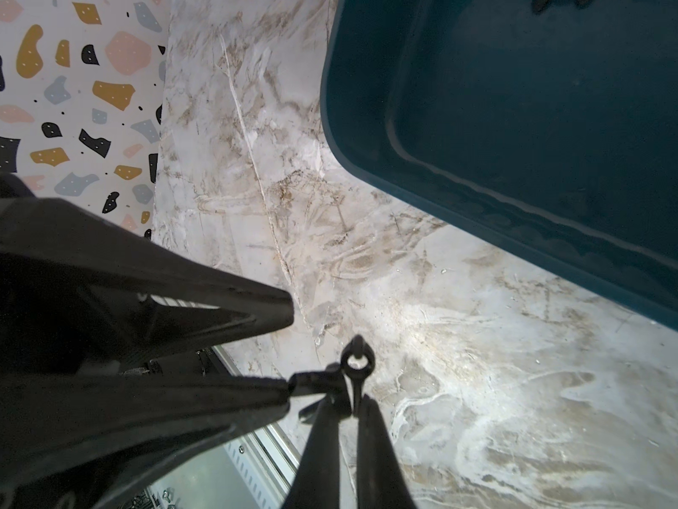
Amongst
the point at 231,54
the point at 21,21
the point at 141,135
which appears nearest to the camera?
the point at 231,54

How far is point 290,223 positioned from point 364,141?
13.7 centimetres

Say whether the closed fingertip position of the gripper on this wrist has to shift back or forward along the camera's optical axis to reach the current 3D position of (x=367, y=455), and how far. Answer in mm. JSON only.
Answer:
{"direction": "back", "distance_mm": 26}

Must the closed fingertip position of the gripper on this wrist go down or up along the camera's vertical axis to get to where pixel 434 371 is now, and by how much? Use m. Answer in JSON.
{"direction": "down", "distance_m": 0.033}

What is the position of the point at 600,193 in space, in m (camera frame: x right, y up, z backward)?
(0.136, 0.030, -0.142)

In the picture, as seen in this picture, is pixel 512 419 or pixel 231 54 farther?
pixel 231 54

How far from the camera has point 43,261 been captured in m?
0.07

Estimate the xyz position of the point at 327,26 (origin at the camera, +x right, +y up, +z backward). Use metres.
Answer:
(-0.009, 0.184, -0.246)

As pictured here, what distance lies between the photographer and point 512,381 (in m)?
0.18

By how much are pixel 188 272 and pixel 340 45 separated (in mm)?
151

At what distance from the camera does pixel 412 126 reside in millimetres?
202

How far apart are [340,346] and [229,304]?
196 millimetres

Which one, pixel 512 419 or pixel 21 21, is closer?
pixel 512 419

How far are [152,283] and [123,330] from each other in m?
0.03

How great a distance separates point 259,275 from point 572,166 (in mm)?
302

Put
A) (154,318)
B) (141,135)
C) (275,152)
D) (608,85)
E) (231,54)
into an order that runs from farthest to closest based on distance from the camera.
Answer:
(141,135) → (231,54) → (275,152) → (608,85) → (154,318)

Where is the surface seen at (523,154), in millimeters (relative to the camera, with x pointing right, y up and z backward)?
(108, 54, -162)

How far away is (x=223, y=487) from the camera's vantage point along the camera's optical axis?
455mm

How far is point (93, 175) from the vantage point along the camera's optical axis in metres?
0.51

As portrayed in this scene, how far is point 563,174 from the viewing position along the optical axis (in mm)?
151

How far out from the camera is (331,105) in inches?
6.76

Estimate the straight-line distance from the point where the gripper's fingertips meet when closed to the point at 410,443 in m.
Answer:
0.18

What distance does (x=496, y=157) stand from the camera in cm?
17.1

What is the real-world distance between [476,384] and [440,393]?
0.096 feet

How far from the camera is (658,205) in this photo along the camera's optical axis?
0.13m

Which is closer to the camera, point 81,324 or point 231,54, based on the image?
point 81,324

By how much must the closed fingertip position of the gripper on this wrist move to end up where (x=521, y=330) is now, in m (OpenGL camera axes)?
(0.110, 0.006, -0.079)
